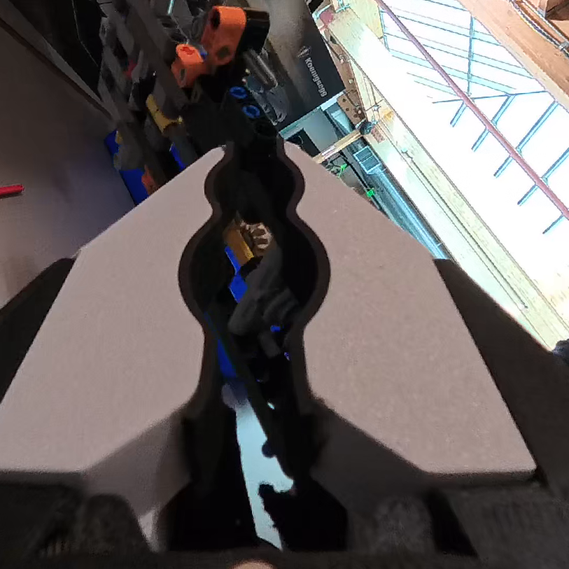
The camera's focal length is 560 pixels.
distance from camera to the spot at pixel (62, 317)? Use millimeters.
Roughly 83 mm from the viewpoint.
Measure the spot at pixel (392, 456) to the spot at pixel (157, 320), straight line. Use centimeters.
Roughly 3.7 cm.
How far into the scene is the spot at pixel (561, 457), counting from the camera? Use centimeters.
Depth: 7.0 cm.
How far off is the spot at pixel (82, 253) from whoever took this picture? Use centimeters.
That's 9.5 cm.
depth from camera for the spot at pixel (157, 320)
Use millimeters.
Around 83 mm.
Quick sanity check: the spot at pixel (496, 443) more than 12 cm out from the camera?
No.
